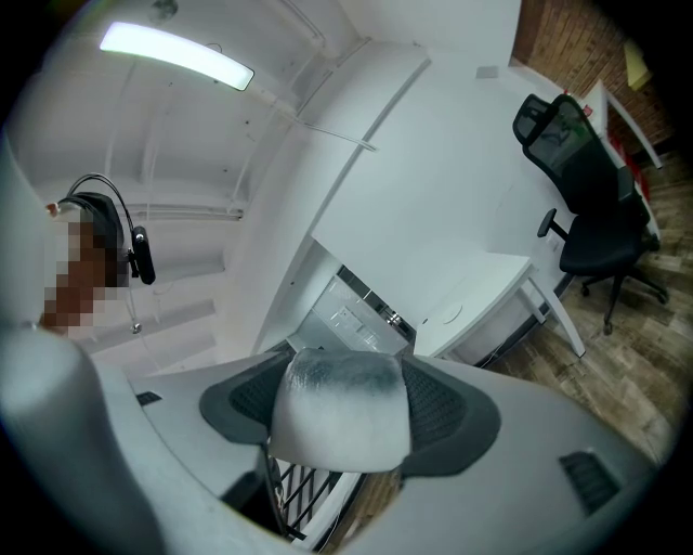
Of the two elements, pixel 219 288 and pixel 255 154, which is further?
pixel 219 288

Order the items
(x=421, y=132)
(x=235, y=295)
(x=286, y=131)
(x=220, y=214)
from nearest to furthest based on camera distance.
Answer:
(x=421, y=132)
(x=286, y=131)
(x=220, y=214)
(x=235, y=295)

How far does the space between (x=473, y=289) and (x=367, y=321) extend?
3382 millimetres

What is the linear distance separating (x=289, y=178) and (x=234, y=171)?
33.90 inches

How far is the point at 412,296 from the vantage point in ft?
4.59

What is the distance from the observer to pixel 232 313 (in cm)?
304.7

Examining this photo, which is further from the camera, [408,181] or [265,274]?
[265,274]

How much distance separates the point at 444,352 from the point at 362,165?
1636 millimetres

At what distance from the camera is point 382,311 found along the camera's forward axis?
3.87 meters

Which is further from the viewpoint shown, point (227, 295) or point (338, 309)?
point (338, 309)

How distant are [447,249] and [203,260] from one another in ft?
12.07

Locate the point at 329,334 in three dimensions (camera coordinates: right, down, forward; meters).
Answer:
(-0.435, 1.766, 4.727)

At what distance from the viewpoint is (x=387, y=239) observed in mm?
1416

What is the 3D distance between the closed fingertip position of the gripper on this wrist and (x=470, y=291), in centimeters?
114.4

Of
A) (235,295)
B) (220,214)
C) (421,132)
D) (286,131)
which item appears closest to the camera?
(421,132)

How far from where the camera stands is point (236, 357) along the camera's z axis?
349.9 centimetres

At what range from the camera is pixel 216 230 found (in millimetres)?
2275

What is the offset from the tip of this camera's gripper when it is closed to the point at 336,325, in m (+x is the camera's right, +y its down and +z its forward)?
(-0.223, 1.385, 4.449)

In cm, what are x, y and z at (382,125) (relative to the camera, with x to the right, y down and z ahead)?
(36.3, -141.7, 120.4)

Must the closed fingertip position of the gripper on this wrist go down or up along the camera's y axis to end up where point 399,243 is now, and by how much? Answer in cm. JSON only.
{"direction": "up", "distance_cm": 33.3}

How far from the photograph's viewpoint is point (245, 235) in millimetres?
2310

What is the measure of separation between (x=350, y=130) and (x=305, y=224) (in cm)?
108.2

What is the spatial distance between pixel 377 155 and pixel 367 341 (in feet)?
13.50

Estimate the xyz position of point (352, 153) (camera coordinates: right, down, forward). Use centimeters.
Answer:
(7.8, -115.4, 134.1)

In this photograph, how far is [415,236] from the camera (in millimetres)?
1300

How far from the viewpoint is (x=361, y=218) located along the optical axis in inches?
58.81

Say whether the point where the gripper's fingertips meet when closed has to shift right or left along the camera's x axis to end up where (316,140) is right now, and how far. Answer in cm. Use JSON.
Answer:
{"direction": "left", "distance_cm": 29.4}
